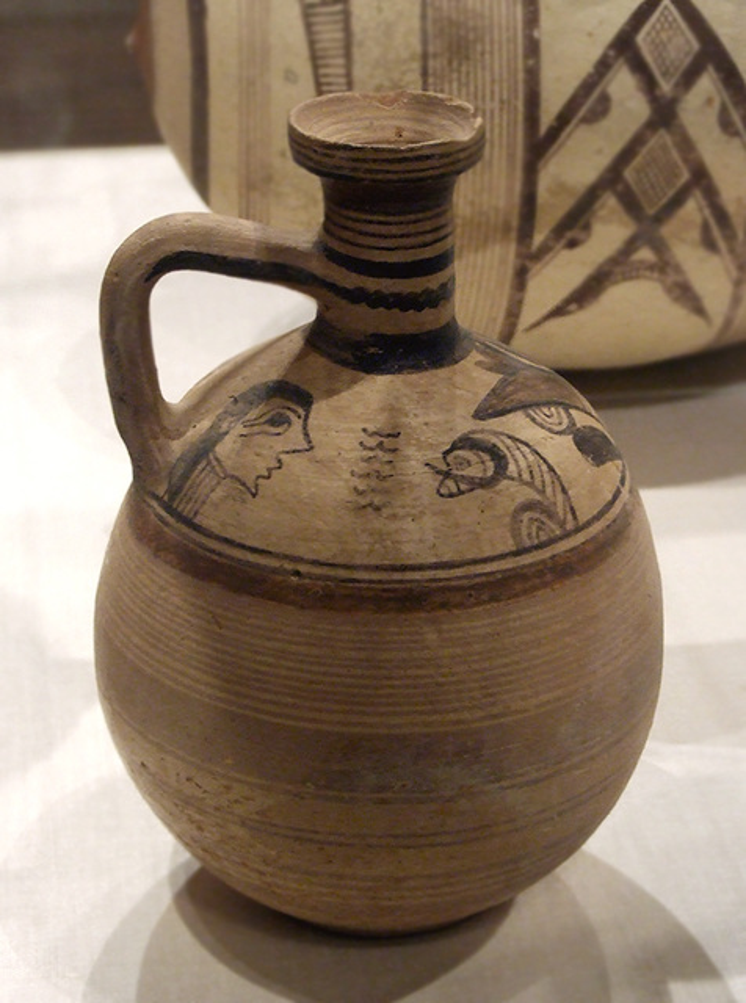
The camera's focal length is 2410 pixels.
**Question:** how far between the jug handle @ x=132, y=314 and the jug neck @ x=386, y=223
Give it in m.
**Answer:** 0.054 m

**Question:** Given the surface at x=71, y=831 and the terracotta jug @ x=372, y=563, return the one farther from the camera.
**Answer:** the surface at x=71, y=831

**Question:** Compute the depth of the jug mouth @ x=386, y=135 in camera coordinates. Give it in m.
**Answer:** 0.481 m

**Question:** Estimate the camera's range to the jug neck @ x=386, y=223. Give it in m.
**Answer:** 0.467 m

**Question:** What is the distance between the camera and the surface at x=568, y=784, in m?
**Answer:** 0.476 m

